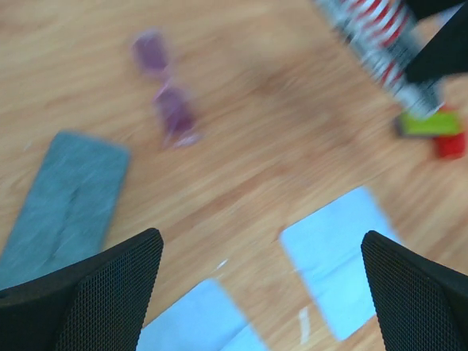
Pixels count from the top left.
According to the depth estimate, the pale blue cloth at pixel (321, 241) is sixteen inches from the camera.
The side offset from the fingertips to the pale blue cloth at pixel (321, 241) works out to three inches to the right.
